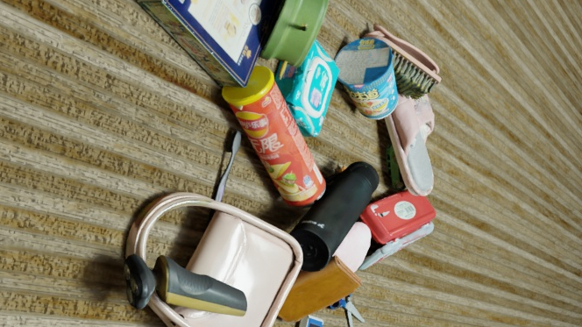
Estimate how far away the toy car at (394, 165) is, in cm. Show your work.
Opposite edges: (388, 145), (399, 189)
True span parallel to the image plane ≈ 8.2 cm
Span in the image = sqrt((399 - 388)^2 + (189 - 145)^2) = 45 px
Focal length ≈ 800 px
Distance from the camera = focal length * true span / span in the image = 800 * 8.2 / 45 = 145.8 cm
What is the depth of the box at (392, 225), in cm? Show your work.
Opposite edges: (358, 268), (434, 227)
True span parallel to the image plane ≈ 15.7 cm
Span in the image = sqrt((434 - 358)^2 + (268 - 227)^2) = 86 px
Distance from the camera = focal length * true span / span in the image = 800 * 15.7 / 86 = 146.0 cm
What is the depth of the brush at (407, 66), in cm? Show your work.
Opposite edges: (367, 31), (428, 93)
True span parallel to the image plane ≈ 14.7 cm
Span in the image = sqrt((428 - 367)^2 + (93 - 31)^2) = 87 px
Distance from the camera = focal length * true span / span in the image = 800 * 14.7 / 87 = 135.2 cm
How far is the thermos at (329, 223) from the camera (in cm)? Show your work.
Opposite edges: (374, 168), (302, 270)
True span parallel to the image plane ≈ 18.7 cm
Span in the image = sqrt((374 - 302)^2 + (270 - 168)^2) = 125 px
Distance from the camera = focal length * true span / span in the image = 800 * 18.7 / 125 = 119.7 cm
